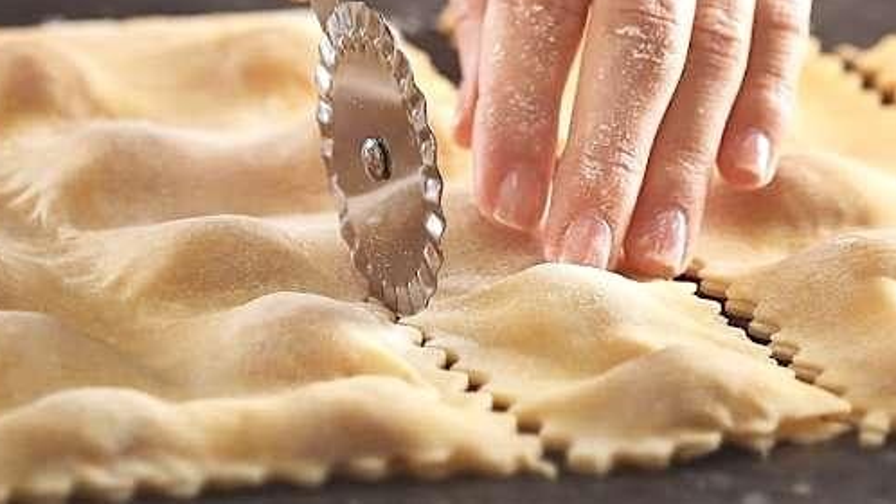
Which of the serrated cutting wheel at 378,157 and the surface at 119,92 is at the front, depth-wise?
The serrated cutting wheel at 378,157
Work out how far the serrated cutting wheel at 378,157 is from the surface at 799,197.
Approximately 10 centimetres
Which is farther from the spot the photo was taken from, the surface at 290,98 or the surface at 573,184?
The surface at 290,98
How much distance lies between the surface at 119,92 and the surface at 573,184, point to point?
Approximately 14 centimetres
